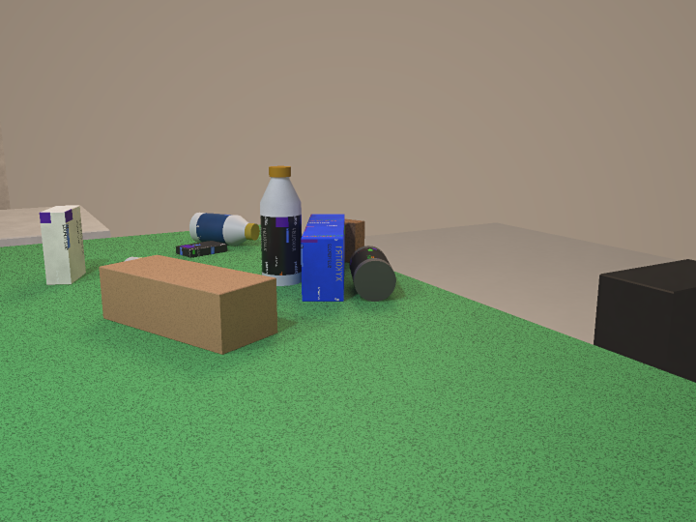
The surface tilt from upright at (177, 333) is 0°.
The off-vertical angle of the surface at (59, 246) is 0°.
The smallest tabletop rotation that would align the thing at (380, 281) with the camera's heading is 3°.
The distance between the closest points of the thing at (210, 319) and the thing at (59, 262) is 17 centimetres.
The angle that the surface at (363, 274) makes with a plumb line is 1°.
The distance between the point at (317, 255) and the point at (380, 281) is 9 centimetres.
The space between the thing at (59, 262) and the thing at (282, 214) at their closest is 26 centimetres.
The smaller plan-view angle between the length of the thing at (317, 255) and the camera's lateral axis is 90°.
